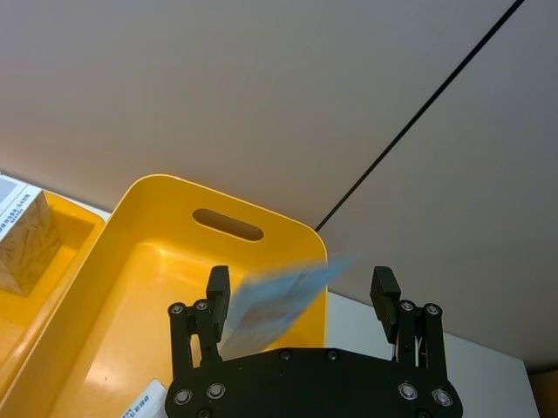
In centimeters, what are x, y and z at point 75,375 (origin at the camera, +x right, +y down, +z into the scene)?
(-18.8, 15.3, 31.1)

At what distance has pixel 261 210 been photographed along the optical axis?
352mm

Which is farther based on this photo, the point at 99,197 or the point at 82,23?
the point at 99,197

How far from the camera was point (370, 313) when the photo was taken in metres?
0.478

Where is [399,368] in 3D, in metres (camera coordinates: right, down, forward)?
(0.040, 0.054, 0.114)

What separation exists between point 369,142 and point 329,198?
78 mm

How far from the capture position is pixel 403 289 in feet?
1.442

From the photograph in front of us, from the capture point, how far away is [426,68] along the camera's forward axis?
224 millimetres

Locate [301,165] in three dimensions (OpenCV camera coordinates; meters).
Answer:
(0.019, -0.039, 0.310)

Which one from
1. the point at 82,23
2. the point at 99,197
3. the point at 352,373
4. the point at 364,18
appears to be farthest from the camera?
the point at 99,197

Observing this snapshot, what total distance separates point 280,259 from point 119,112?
0.228m

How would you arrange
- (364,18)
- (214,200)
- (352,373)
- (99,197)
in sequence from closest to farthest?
(352,373) < (364,18) < (214,200) < (99,197)

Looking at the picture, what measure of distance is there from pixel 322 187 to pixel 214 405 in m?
0.244

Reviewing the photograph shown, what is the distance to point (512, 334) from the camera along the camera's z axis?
1.579ft

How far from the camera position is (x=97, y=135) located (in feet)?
1.062

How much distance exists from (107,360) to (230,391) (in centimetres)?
28.2

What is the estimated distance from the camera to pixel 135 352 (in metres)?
0.342

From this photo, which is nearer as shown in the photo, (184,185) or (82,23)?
(82,23)

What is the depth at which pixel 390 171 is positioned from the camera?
296 millimetres

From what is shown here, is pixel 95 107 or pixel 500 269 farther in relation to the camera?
pixel 500 269

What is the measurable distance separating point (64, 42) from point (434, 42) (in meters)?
0.264

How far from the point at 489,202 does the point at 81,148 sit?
0.391 metres

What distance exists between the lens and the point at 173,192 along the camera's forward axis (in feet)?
1.128
